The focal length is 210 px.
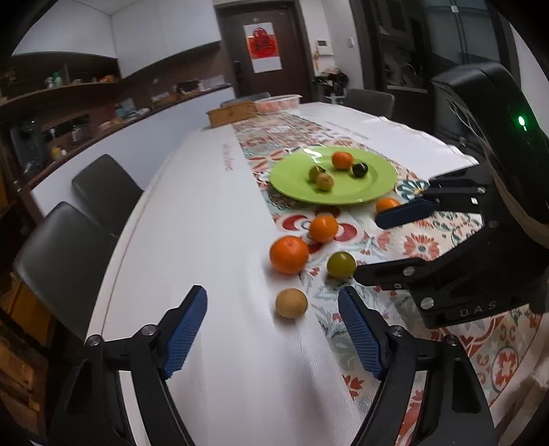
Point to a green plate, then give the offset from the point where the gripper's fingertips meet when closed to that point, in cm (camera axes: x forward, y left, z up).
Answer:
(295, 178), offset (22.5, -4.1, 12.9)

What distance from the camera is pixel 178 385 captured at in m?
0.139

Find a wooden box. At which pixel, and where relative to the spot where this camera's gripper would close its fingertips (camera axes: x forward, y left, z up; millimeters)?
(232, 113), offset (840, 211, 664)

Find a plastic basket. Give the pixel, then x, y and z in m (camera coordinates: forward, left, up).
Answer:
(278, 102), at (0.955, -0.032, 0.684)

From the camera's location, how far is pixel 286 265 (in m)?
0.200

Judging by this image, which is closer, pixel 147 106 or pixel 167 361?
pixel 167 361

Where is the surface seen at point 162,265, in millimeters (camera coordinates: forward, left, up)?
(264, 153, -45)

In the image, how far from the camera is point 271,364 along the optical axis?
0.149 m

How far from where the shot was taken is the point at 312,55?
173.4 centimetres

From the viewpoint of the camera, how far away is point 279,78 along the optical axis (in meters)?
2.003

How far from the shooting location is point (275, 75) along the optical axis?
197.5cm

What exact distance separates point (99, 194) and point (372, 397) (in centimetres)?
111.3

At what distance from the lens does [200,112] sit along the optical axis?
1680mm

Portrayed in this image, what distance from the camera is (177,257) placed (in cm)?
27.1

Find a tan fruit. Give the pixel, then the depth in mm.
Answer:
[291,303], 168 mm

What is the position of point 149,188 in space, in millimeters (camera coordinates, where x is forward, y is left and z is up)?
(509, 343, 125)

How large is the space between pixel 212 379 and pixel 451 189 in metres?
0.249

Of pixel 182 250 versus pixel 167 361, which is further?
pixel 182 250

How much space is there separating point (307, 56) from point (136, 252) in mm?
2578

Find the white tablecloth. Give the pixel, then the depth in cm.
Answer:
[192, 220], 33.6 cm

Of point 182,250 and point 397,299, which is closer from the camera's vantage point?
point 397,299

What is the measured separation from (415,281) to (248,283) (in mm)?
164
